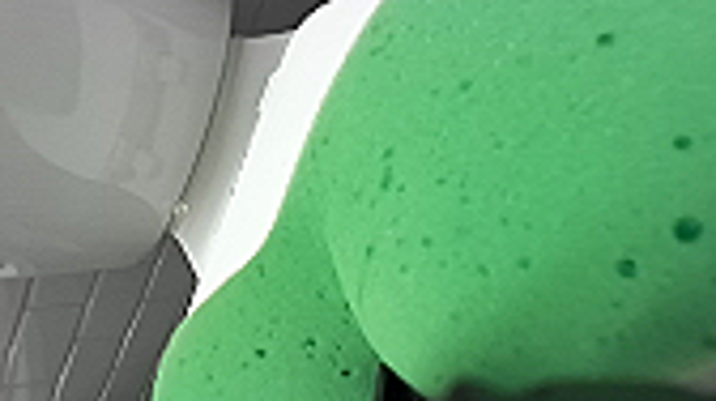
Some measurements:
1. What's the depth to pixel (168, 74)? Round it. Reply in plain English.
0.31 m.
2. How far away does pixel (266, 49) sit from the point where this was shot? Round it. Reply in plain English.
Looks like 0.33 m.
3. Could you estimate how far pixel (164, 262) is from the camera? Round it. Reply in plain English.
That's 0.64 m.
